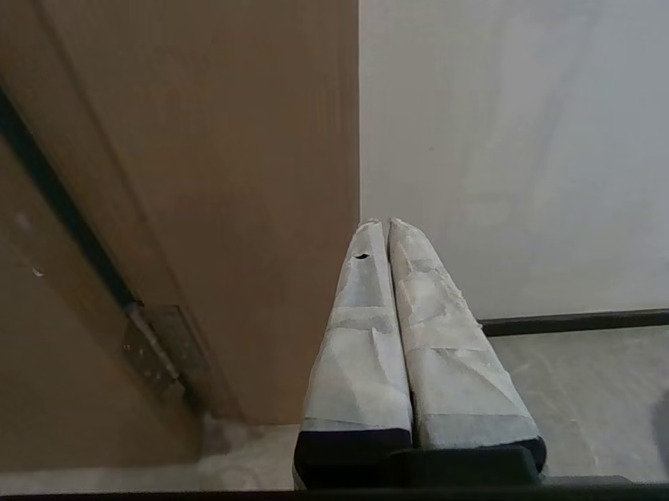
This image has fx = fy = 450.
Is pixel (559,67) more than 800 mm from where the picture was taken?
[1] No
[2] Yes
[1] No

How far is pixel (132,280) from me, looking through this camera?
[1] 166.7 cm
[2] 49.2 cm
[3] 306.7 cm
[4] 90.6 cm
[2] 49.2 cm

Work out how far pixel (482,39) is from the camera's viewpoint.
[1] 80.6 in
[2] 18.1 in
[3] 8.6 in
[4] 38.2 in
[2] 18.1 in

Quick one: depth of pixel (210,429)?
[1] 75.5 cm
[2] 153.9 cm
[1] 75.5 cm

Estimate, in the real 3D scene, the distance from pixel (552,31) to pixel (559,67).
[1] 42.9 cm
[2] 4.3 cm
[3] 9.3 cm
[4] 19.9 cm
[2] 4.3 cm

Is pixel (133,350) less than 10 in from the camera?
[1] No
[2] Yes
[1] No

